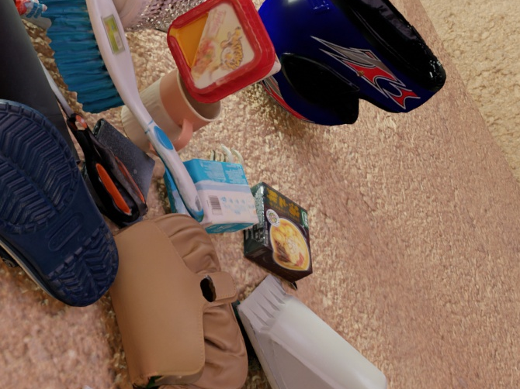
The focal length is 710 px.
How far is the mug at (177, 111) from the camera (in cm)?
90.5
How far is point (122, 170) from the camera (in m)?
0.841
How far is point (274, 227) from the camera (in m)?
1.016
